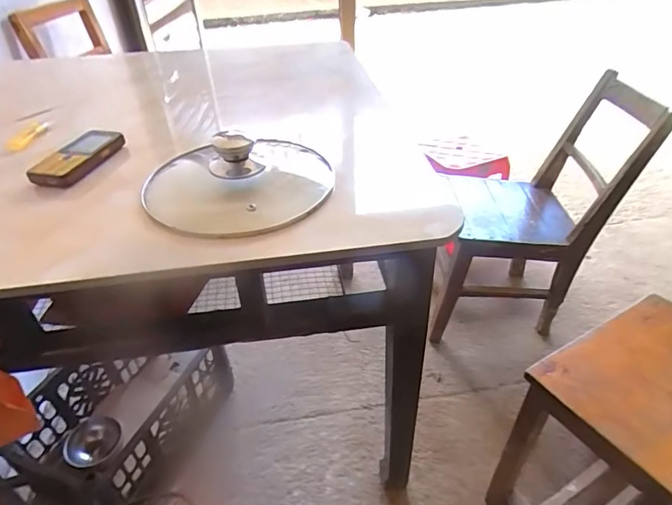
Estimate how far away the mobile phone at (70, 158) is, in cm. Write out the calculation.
Opposite edges: (36, 184), (120, 132)
Actual span parallel to the image plane ≈ 12.8 cm
Span in pixels = √((120 - 36)² + (184 - 132)²) = 99 px
Focal length ≈ 450 px
Depth = focal length · actual span / span in pixels = 450 · 12.8 / 99 = 58.2 cm
